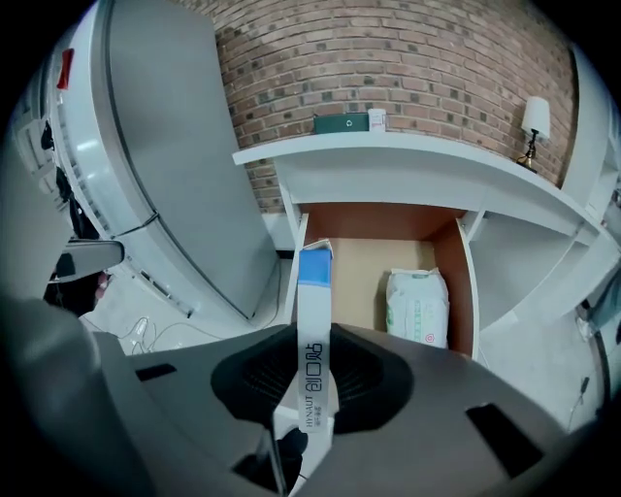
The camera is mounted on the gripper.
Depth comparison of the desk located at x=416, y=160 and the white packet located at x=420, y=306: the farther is the white packet.
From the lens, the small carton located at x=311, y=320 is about 9.8 cm away.
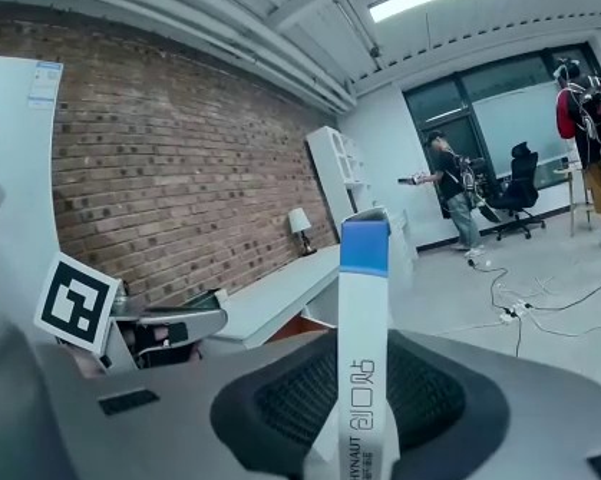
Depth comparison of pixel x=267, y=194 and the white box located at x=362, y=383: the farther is pixel x=267, y=194.
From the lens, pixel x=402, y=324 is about 156.0 cm away.
